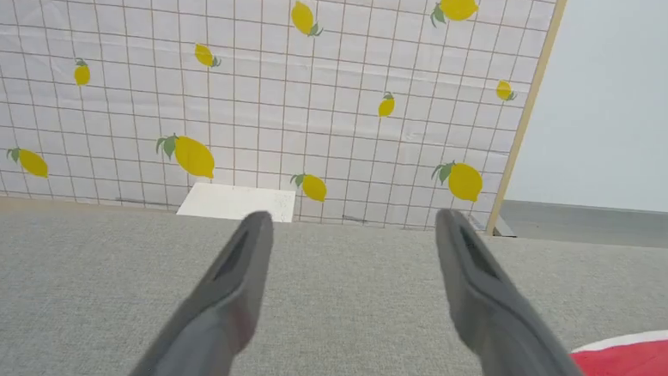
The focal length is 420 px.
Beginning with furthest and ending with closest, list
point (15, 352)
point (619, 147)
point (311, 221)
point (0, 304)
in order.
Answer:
point (619, 147) > point (311, 221) > point (0, 304) > point (15, 352)

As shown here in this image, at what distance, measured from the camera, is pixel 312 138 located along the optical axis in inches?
35.03

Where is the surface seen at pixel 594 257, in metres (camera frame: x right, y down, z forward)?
(0.266, 0.071, 0.425)

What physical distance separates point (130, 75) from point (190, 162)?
205mm

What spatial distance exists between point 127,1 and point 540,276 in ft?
2.607

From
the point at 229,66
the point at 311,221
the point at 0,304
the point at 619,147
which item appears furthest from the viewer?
the point at 619,147

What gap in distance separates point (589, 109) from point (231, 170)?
0.887m

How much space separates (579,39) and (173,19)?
0.882 metres

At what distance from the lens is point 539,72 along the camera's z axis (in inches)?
33.13

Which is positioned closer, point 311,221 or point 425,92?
point 425,92

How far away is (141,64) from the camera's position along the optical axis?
810mm

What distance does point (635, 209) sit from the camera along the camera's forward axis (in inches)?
46.79

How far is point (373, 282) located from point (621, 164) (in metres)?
1.082

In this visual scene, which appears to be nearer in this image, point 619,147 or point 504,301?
point 504,301

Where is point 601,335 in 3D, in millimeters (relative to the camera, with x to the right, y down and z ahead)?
(201, 111, 310)

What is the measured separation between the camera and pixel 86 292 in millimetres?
306

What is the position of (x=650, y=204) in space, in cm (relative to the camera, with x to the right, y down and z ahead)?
(90.6, 4.7, 118.4)

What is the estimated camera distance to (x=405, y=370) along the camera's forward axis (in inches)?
10.47

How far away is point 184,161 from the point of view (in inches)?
35.72

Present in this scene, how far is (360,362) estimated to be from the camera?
10.54 inches

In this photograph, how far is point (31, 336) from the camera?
0.265 m

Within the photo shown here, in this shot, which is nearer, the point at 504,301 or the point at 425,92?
the point at 504,301

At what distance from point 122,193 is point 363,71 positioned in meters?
0.596
